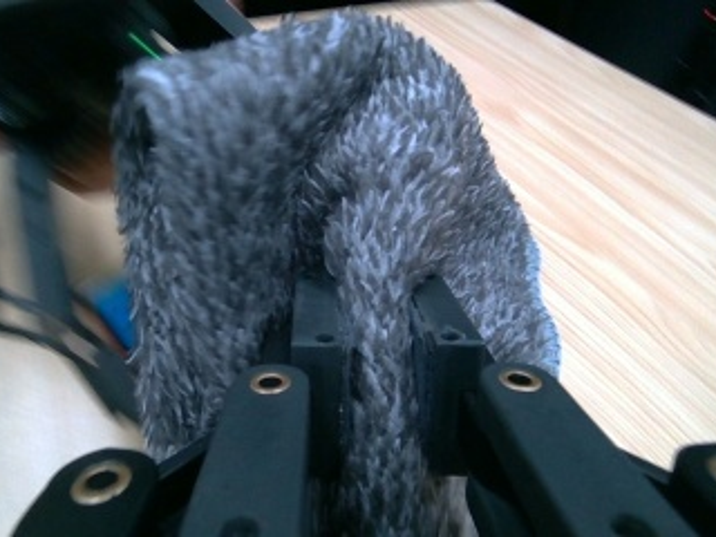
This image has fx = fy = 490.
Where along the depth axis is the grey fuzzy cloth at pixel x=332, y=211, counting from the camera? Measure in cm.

about 8.9 centimetres

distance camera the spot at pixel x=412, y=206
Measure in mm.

about 89 millimetres

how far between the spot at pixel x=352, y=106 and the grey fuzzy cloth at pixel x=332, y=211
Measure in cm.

about 1.9 centimetres

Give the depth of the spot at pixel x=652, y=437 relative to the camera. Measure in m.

about 0.224 metres

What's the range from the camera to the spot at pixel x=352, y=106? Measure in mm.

about 89 millimetres

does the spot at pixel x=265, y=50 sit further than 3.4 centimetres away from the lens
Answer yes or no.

yes

